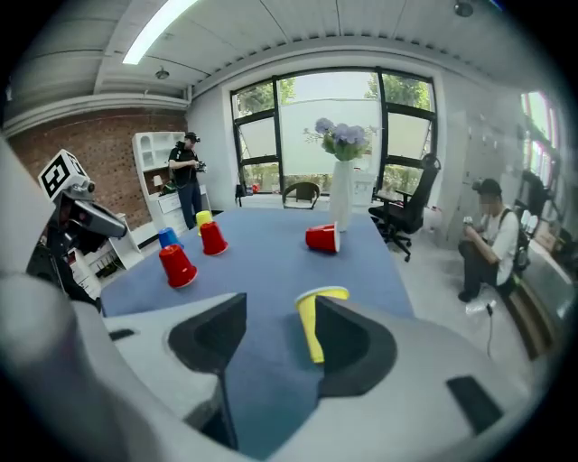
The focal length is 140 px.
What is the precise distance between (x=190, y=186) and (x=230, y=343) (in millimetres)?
2431

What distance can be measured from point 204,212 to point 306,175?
86.19 inches

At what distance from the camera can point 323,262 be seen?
0.30 meters

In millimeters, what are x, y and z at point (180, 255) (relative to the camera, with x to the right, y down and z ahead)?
(-211, 54, 246)

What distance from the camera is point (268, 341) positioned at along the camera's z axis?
0.516 ft

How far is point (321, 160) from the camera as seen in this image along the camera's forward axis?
6.870 ft

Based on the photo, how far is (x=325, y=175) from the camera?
2204 millimetres

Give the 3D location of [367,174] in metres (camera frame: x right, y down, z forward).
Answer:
(1.073, -0.695, 1.465)

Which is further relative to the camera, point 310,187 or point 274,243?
point 310,187

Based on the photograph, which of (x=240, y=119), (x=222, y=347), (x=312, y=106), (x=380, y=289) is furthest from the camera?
(x=240, y=119)

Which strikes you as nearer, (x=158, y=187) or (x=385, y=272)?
(x=385, y=272)

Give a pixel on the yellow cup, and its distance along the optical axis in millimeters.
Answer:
(310, 324), 136 millimeters

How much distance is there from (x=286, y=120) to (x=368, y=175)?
1628 millimetres

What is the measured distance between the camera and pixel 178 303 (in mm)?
208

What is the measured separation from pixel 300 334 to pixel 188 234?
528 mm

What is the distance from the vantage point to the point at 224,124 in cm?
203.3

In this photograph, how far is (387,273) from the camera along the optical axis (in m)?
0.24

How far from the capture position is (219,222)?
0.57 metres
